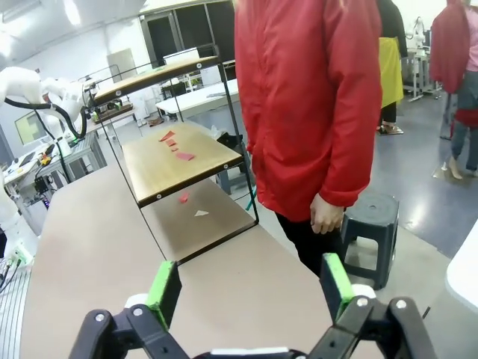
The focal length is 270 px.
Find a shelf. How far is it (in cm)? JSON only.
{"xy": [160, 170], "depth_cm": 50.8}
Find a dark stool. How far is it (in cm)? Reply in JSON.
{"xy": [370, 217], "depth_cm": 107.5}
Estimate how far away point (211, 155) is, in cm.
51.3
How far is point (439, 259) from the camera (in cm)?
114.7
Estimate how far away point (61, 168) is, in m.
2.031
